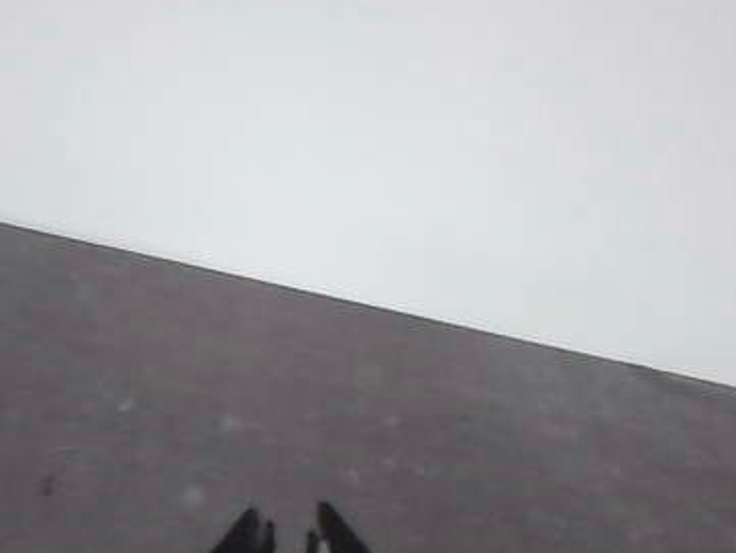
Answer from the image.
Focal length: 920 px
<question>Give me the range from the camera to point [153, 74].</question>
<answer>Approximately 0.663 m</answer>
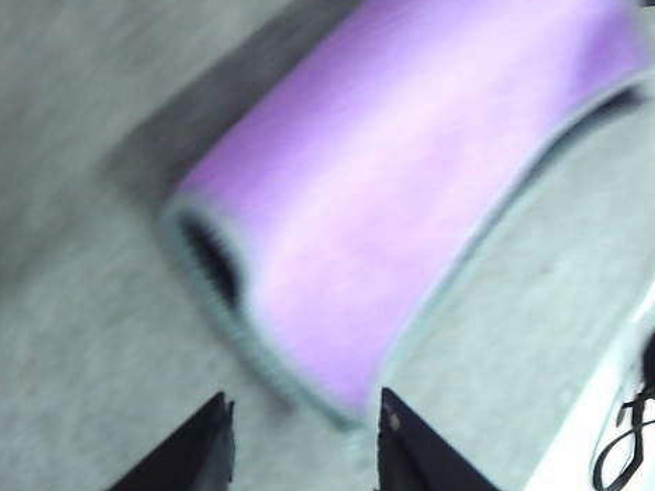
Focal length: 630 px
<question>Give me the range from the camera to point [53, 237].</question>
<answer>Approximately 0.144 m</answer>
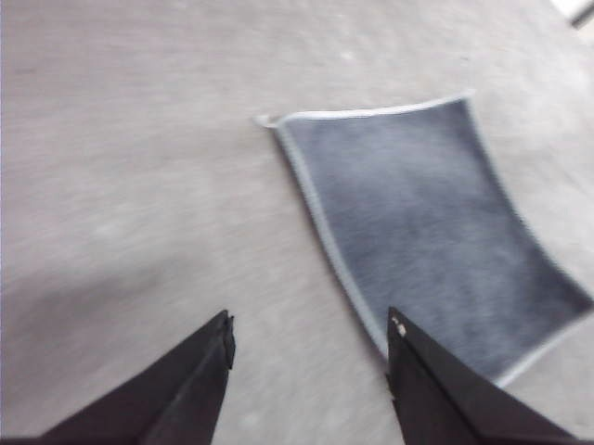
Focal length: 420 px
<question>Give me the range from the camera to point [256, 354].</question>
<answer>Approximately 0.249 m</answer>
